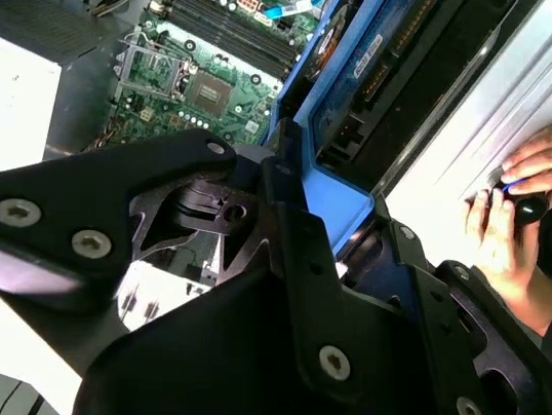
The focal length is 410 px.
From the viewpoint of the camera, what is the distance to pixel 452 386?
73 mm

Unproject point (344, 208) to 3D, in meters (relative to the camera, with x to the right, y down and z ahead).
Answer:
(0.023, 0.000, 0.138)

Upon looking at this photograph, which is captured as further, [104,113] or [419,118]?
[104,113]

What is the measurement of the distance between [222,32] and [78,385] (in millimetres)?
391

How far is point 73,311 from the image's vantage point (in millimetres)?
68

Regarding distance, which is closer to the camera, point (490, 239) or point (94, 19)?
point (94, 19)

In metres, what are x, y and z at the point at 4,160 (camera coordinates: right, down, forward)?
(-0.222, -0.038, 0.336)

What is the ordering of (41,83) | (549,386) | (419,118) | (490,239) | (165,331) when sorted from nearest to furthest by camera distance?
(165,331) → (549,386) → (419,118) → (41,83) → (490,239)

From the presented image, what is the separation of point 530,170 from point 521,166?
0.010 m

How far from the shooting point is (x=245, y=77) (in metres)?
0.427

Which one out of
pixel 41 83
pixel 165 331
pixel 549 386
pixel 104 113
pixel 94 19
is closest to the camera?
pixel 165 331

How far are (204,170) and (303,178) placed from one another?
0.043 m

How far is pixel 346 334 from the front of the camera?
0.073m

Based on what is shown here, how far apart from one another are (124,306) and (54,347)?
0.624m

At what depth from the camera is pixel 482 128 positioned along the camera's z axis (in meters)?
0.463

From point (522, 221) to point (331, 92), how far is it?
41.5cm

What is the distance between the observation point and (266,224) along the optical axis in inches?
3.96

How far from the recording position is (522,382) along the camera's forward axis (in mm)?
93

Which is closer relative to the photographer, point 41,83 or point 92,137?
point 41,83

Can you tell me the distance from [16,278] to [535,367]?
108mm

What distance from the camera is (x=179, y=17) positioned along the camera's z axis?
0.391 metres

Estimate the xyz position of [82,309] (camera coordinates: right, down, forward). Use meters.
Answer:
(-0.032, 0.017, 0.068)

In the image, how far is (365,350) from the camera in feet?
0.258
